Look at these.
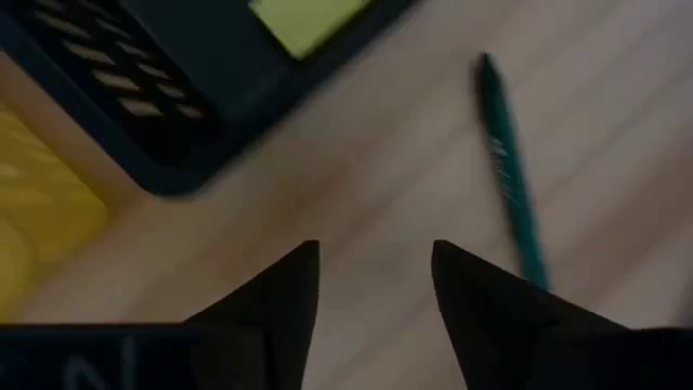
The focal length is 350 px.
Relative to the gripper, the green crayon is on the right.
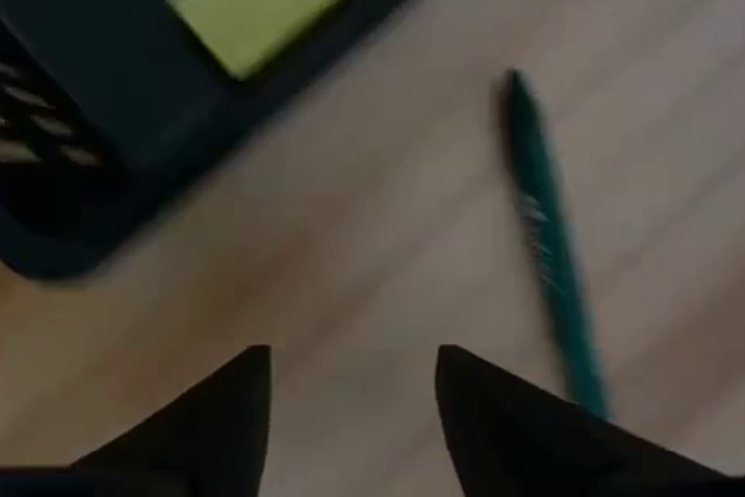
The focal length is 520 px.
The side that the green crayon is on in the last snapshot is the right.
